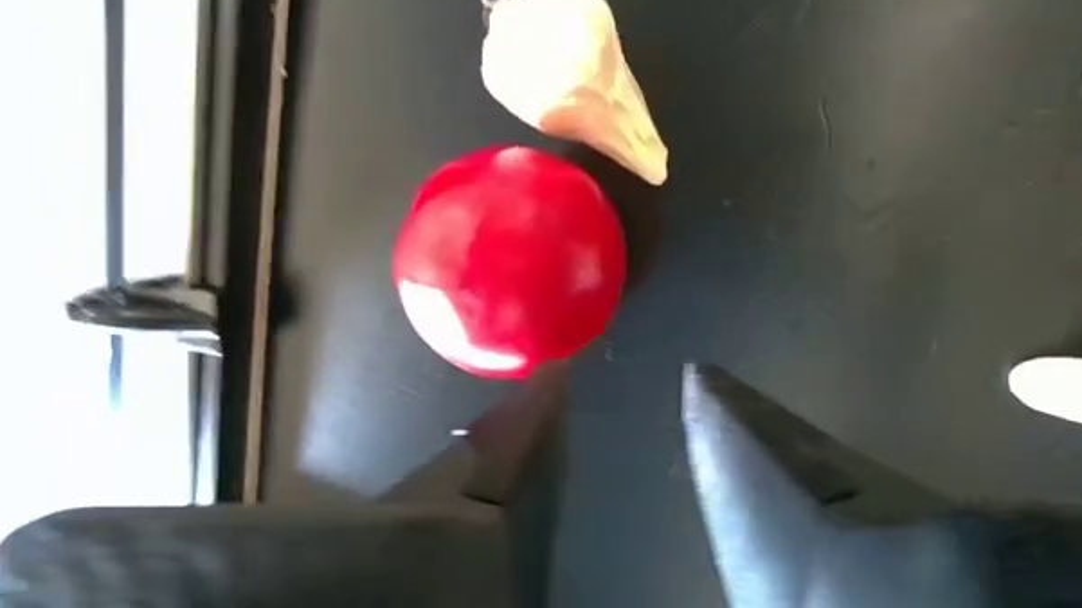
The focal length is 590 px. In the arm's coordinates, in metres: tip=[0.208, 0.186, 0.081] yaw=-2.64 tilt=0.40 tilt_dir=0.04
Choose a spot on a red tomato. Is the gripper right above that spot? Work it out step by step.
Red tomato: at (510, 261)
Going straight down, the gripper lands at: (703, 309)
Error right in the image ≈ -0.037 m
Error up in the image ≈ 0.020 m
Image right, in the arm's axes = (cos(yaw), sin(yaw)) = (cos(-2.64), sin(-2.64)) = (-0.877, -0.481)
Image up, in the arm's axes = (-sin(yaw), cos(yaw)) = (0.481, -0.877)
Move = error right · image right + error up · image up = -0.037 · (-0.877, -0.481) + 0.020 · (0.481, -0.877) = (0.042, 0.000) m
New position = tip + move = (0.208, 0.186) + (0.042, 0.000) = (0.250, 0.186) m
Length of the move = √(0.042² + 0.000²) = 0.042 m
Lined up (within 0.02 m)? 0.042 ≥ 0.02, so no
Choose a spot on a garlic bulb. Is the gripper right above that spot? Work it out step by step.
Garlic bulb: at (575, 78)
Going straight down, the gripper lands at: (703, 309)
Error right in the image ≈ -0.030 m
Error up in the image ≈ 0.066 m
Image right, in the arm's axes = (cos(yaw), sin(yaw)) = (cos(-2.64), sin(-2.64)) = (-0.877, -0.481)
Image up, in the arm's axes = (-sin(yaw), cos(yaw)) = (0.481, -0.877)
Move = error right · image right + error up · image up = -0.030 · (-0.877, -0.481) + 0.066 · (0.481, -0.877) = (0.058, -0.043) m
New position = tip + move = (0.208, 0.186) + (0.058, -0.043) = (0.266, 0.143) m
Length of the move = √(0.058² + (-0.043)²) = 0.072 m
Lined up (within 0.02 m)? 0.072 ≥ 0.02, so no
